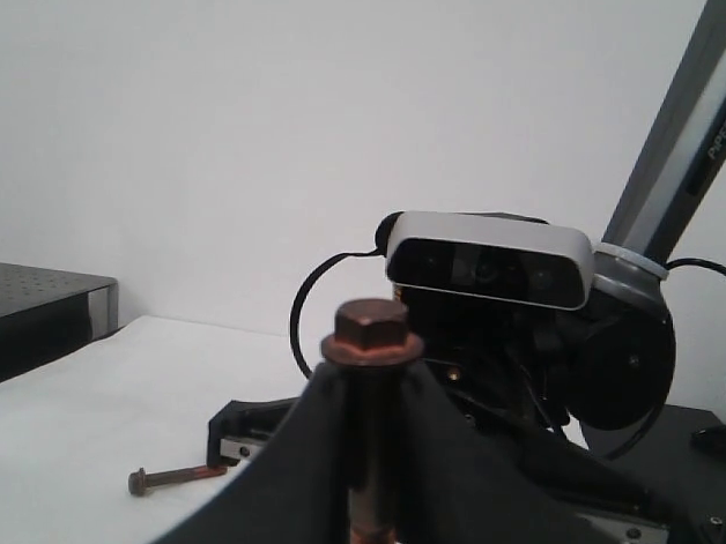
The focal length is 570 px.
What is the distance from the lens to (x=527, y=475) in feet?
0.670

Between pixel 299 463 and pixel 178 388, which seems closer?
pixel 299 463

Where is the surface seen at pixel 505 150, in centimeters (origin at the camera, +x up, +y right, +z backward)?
(15.3, 18.0, -71.5)

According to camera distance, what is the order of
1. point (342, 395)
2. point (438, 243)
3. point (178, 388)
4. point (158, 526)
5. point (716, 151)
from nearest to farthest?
1. point (342, 395)
2. point (438, 243)
3. point (716, 151)
4. point (158, 526)
5. point (178, 388)

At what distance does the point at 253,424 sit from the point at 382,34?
610 mm

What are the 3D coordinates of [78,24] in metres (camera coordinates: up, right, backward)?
(0.345, -0.397, -0.789)

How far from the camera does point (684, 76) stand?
33.8 centimetres

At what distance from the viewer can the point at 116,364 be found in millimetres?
694

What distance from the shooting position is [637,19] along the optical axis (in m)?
0.654

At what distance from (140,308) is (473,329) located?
76.1 cm

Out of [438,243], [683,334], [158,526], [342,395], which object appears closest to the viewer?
[342,395]

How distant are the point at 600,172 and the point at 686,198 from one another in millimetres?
396

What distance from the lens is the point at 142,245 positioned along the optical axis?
85.5 centimetres

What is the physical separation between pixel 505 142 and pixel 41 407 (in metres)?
0.594

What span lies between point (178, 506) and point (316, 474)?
1.343 feet

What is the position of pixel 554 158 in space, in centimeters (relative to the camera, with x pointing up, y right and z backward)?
(14.1, 23.7, -70.5)

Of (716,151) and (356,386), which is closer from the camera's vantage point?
(356,386)

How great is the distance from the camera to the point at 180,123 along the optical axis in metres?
0.794

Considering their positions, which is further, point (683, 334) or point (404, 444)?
point (683, 334)

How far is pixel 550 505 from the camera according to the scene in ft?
0.230

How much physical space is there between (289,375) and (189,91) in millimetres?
412

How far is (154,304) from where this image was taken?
2.875 ft

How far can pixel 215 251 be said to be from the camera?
83.2cm
